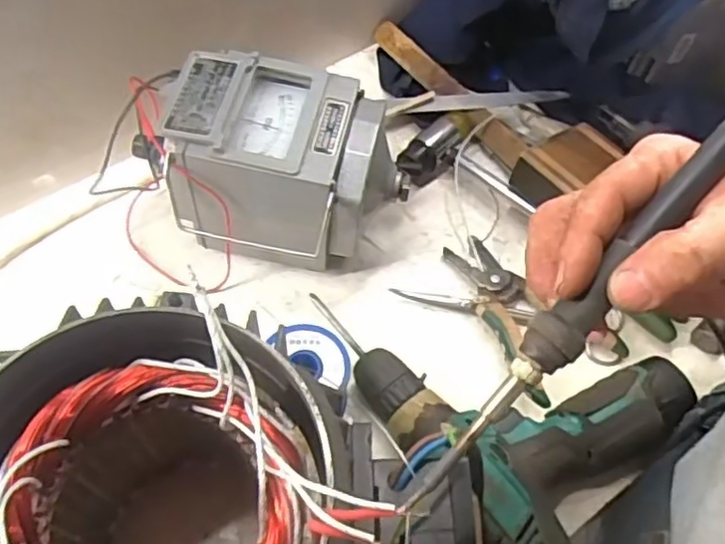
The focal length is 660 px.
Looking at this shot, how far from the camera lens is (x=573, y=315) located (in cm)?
25.2

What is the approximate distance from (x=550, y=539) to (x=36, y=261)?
1.451 ft

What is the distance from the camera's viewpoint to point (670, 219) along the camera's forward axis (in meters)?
0.258

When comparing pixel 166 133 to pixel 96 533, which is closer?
pixel 96 533

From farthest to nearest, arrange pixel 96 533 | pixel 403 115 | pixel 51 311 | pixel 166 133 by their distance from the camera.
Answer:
pixel 403 115
pixel 51 311
pixel 166 133
pixel 96 533

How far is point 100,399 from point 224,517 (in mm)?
179

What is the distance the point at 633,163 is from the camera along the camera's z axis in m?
0.264

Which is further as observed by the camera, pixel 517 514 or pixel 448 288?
pixel 448 288

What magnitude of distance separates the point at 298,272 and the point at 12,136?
24.6 centimetres

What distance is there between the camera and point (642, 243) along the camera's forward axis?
0.826 ft

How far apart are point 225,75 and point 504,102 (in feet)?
0.925

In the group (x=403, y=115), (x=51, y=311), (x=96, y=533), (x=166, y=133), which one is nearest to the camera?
(x=96, y=533)

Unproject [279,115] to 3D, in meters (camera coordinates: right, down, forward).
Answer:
(-0.061, -0.115, 0.483)

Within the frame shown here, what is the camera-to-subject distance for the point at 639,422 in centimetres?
45.7

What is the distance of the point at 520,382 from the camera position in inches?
10.04

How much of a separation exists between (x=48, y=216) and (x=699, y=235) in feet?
1.619

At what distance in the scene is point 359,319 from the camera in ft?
1.784

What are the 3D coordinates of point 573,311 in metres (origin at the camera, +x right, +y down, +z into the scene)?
(0.081, 0.015, 0.252)

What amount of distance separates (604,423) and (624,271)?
246 mm

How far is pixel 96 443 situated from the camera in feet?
1.100

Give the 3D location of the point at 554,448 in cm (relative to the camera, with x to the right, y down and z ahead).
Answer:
(13.1, 12.1, 45.0)

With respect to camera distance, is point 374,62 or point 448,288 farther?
point 374,62

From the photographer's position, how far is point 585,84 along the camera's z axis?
2.117 ft
